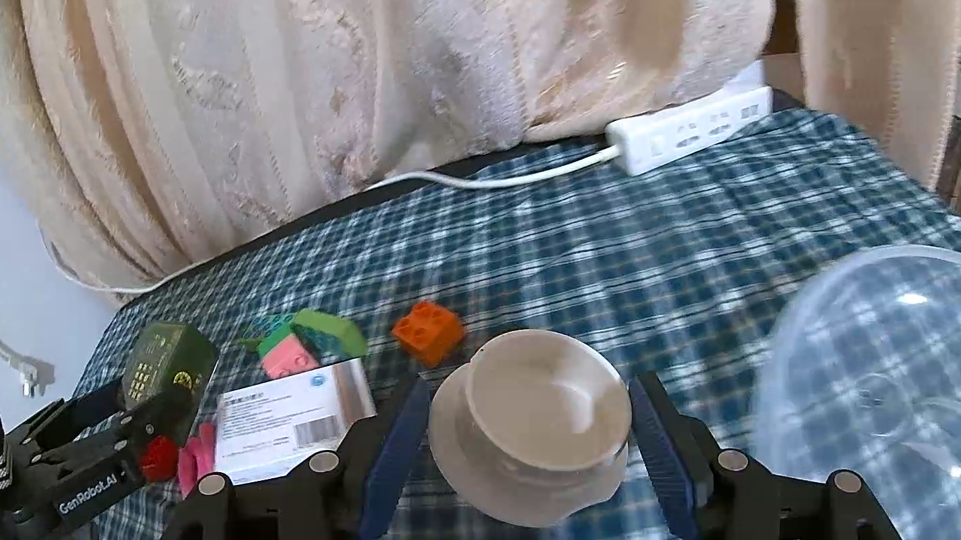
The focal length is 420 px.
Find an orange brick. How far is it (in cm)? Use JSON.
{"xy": [429, 331], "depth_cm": 24.0}
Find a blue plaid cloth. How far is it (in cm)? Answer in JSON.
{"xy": [676, 267], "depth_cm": 25.1}
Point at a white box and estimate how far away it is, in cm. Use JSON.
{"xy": [273, 425], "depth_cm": 18.5}
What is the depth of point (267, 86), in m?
0.34
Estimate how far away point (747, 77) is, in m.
0.35
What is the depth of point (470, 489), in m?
0.10
